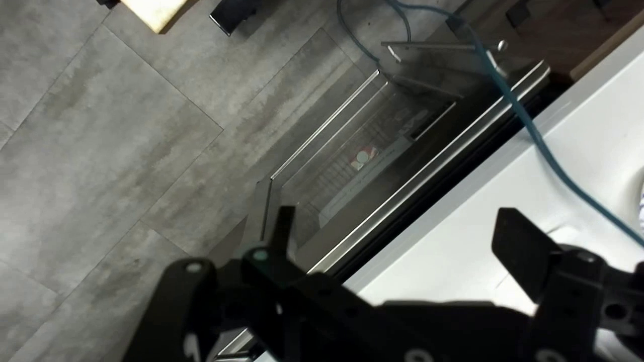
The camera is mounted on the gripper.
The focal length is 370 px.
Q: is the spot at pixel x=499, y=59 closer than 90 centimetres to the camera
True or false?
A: True.
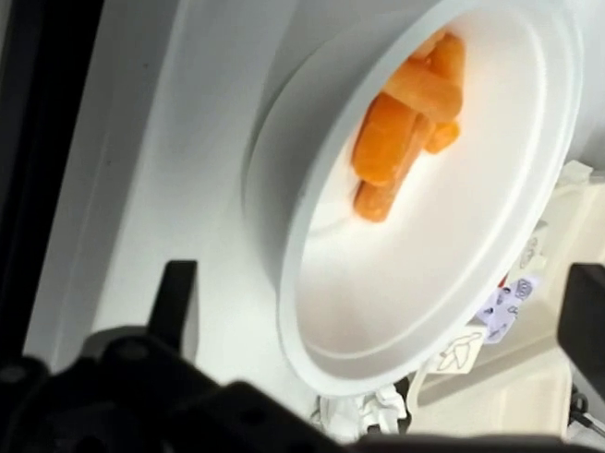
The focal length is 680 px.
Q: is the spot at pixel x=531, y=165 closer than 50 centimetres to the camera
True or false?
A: True.
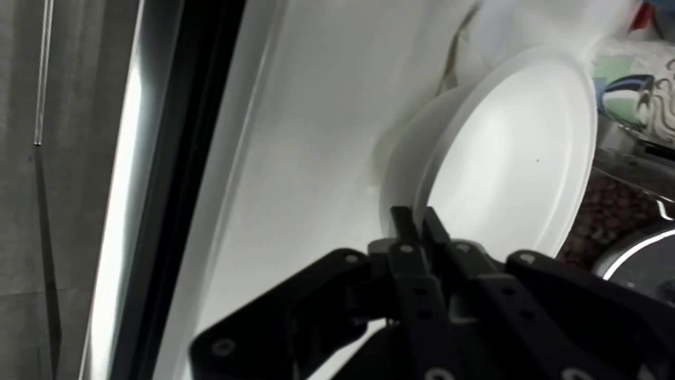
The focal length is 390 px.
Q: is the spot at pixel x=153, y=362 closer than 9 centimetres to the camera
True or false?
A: False.
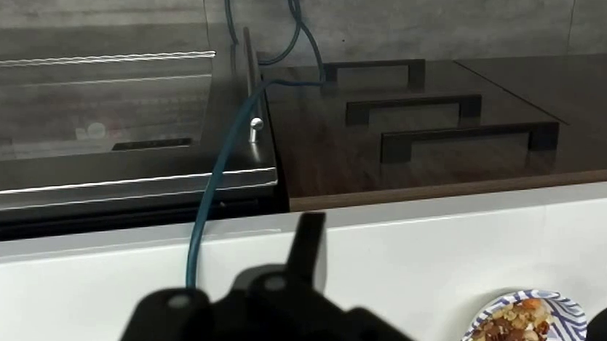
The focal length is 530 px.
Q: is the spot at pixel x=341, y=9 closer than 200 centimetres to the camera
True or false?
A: True.
